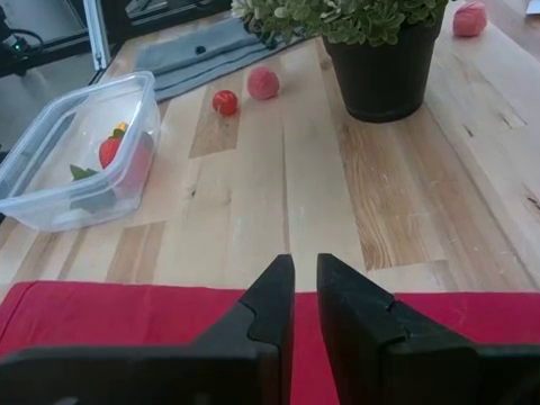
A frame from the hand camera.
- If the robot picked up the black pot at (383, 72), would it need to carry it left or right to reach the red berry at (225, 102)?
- left
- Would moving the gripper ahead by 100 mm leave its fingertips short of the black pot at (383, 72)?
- yes
